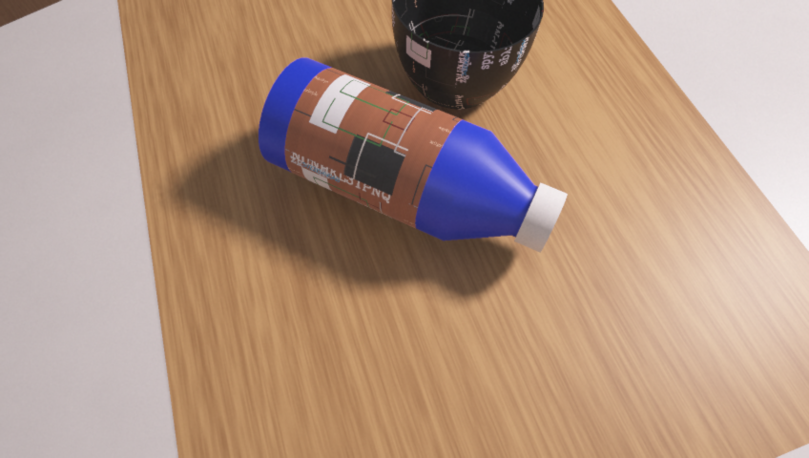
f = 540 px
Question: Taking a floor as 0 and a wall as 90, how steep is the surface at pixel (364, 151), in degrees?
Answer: 41

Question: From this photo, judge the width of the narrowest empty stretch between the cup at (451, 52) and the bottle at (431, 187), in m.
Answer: 0.023

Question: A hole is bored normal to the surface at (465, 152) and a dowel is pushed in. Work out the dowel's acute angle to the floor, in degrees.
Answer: 84

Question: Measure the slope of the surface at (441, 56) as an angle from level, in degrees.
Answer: 89

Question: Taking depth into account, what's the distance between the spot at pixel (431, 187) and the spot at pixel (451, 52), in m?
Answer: 0.076

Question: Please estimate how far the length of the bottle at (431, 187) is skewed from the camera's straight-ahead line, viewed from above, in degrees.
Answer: 67

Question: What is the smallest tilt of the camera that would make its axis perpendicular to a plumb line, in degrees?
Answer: 61

